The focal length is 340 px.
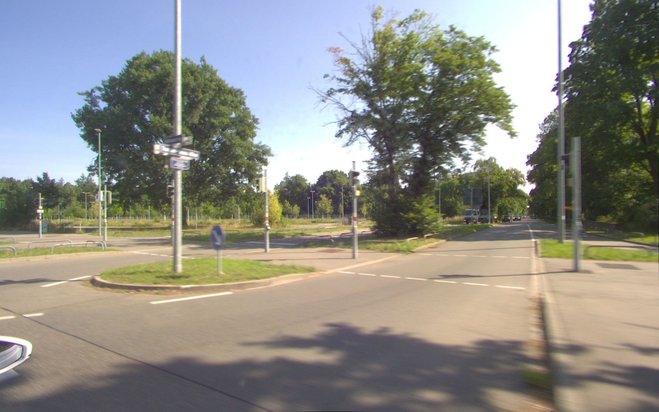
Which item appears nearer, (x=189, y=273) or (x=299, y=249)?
(x=189, y=273)

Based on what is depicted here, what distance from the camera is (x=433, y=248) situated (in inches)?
650

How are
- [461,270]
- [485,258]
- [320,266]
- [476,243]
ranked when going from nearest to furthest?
[461,270] < [320,266] < [485,258] < [476,243]

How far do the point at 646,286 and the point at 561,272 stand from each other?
1.95m

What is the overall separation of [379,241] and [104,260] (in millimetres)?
12543

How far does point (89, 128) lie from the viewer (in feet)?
112

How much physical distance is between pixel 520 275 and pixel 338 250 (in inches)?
310

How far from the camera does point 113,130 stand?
3338 centimetres

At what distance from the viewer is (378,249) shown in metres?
15.5

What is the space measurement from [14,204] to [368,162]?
42992 millimetres

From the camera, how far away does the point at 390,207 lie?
68.7 feet

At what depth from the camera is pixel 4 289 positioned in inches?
268

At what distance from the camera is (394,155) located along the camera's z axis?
23.1 meters

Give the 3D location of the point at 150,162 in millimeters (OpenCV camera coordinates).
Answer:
(-17418, -4659, 32644)

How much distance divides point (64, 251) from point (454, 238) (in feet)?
70.8

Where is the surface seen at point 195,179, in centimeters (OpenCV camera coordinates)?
(-1661, -395, 4169)

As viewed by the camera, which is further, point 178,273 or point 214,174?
point 214,174

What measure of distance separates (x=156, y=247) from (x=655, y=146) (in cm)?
3518

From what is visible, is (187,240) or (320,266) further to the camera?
(187,240)

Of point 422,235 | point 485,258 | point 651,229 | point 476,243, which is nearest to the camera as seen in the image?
point 485,258

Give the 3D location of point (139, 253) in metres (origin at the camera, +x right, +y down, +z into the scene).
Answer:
(-8.00, 1.69, 14.16)

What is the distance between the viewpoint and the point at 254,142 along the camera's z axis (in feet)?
133

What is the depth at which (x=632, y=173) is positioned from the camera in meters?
32.5
